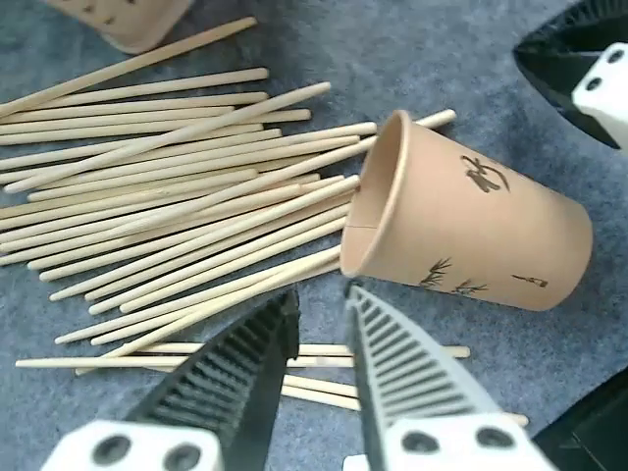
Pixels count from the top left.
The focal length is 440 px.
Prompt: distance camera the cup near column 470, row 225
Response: 0.168 m.

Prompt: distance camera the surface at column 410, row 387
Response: 0.091 m.

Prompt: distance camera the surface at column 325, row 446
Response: 0.250 m.

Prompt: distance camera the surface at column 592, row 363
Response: 0.230 m.

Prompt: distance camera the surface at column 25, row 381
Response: 0.270 m.

